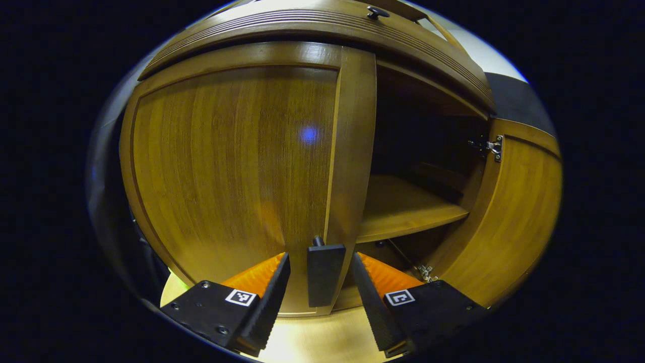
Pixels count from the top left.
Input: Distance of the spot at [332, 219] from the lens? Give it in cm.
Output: 14.4 centimetres.
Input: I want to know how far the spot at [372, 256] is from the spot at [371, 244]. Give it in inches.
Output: 2.5 inches.
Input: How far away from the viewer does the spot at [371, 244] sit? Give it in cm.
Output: 51.4 centimetres.
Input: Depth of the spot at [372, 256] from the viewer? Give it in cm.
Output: 45.6 centimetres.
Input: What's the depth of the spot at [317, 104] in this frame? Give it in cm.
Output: 10.4 centimetres.
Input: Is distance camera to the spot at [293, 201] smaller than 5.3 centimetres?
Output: No.
